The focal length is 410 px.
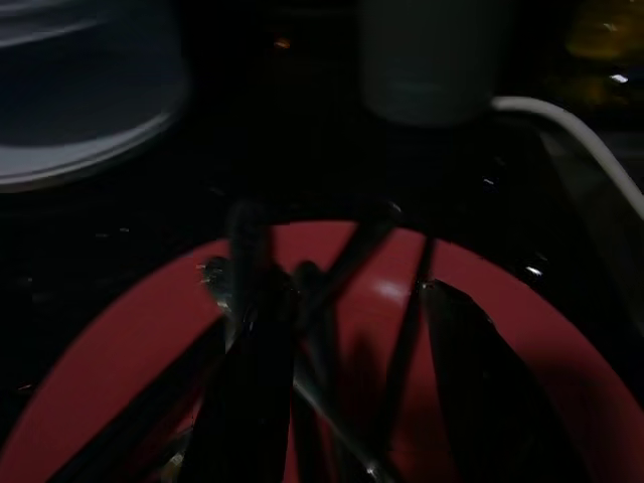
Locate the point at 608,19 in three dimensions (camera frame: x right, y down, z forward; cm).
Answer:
(22.2, -17.2, 32.6)

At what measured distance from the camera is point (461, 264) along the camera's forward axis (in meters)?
0.20

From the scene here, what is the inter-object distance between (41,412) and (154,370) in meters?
0.04

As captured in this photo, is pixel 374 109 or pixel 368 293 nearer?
pixel 368 293

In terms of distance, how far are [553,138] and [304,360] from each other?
28.7 centimetres

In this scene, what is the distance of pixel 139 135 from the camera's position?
0.31m

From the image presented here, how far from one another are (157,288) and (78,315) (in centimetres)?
5.4

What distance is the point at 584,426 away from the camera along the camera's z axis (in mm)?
142

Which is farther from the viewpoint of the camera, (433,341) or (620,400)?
(620,400)

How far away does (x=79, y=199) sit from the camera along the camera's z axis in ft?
0.93

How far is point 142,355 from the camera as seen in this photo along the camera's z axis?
0.17 metres

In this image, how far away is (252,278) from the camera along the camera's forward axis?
0.18 m

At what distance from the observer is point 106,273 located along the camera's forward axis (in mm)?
230

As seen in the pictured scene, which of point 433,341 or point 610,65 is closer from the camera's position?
point 433,341

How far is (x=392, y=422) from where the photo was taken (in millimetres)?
157

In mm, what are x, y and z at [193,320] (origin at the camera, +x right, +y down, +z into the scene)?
(-59, 36, 181)

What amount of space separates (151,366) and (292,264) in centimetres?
7.7

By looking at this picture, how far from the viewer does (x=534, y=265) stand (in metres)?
0.22

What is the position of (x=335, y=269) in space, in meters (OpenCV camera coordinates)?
(0.004, 0.015, 0.199)

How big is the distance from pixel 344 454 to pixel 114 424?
0.08 metres

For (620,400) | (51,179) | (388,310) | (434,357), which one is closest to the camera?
(434,357)

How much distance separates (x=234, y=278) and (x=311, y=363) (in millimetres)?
51

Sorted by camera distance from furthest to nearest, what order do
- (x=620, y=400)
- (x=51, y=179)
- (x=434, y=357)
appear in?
1. (x=51, y=179)
2. (x=620, y=400)
3. (x=434, y=357)
